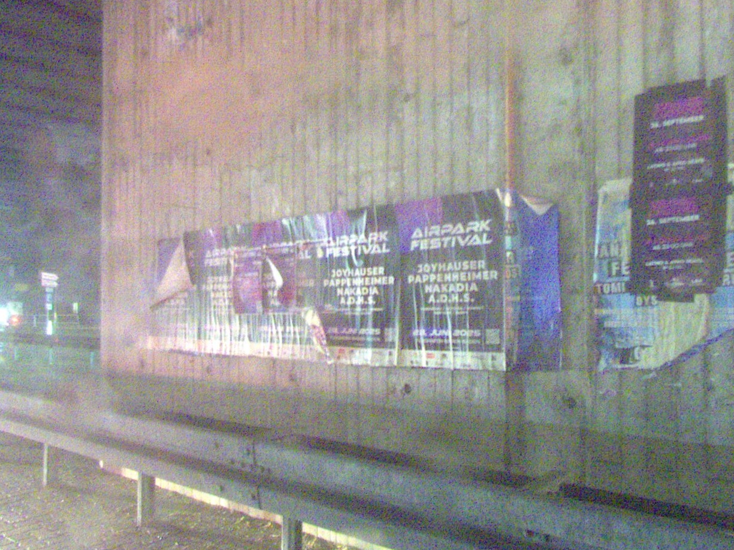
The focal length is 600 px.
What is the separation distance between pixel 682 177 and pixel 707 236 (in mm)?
243

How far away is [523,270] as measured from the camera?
279 centimetres

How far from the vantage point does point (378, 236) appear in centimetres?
323

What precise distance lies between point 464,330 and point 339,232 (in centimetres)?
94

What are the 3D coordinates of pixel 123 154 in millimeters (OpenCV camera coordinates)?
(-1970, -944, 4806)

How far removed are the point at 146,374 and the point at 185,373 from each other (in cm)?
55

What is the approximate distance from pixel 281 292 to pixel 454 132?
140cm

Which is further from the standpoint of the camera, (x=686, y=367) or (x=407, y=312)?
(x=407, y=312)

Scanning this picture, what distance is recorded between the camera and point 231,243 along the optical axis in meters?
4.05

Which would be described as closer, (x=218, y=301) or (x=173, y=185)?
(x=218, y=301)

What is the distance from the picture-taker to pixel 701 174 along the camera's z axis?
233 cm

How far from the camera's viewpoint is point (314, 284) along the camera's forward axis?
139 inches

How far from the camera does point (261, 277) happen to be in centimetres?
375

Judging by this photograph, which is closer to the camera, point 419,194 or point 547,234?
point 547,234

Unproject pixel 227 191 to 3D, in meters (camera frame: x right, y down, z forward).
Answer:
(-0.94, -0.55, 4.03)

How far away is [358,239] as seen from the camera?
3318 millimetres

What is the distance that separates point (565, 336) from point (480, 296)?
1.37ft

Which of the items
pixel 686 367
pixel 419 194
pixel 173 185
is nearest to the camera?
pixel 686 367

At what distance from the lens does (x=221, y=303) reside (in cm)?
401

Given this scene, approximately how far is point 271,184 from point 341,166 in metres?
0.58

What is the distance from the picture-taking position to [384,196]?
323 cm

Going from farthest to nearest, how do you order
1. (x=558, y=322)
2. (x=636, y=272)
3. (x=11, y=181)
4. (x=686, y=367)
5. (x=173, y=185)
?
(x=11, y=181)
(x=173, y=185)
(x=558, y=322)
(x=636, y=272)
(x=686, y=367)

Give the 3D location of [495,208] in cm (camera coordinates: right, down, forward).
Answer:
(60, -30, 283)
